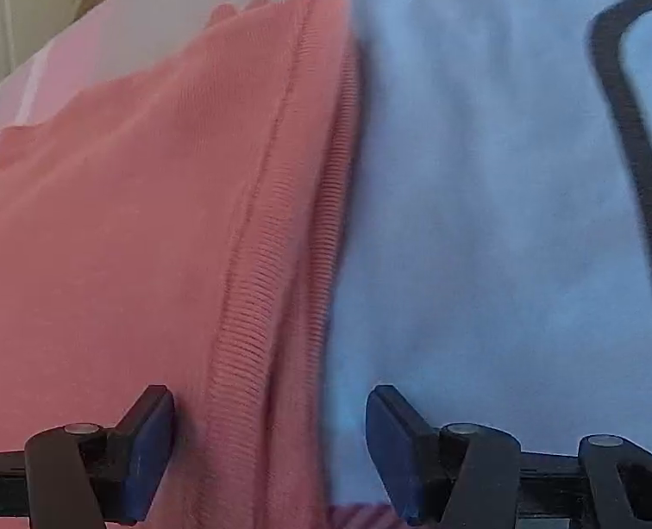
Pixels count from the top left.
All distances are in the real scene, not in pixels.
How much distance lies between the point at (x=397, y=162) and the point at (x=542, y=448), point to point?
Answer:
9.0cm
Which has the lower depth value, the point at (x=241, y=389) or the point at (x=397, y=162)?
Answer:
the point at (x=241, y=389)
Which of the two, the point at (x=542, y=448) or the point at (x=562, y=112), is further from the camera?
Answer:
the point at (x=562, y=112)
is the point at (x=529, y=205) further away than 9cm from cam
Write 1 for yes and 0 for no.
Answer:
1
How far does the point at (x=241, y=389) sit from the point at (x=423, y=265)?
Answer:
5.6cm
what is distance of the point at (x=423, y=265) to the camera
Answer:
16.0cm
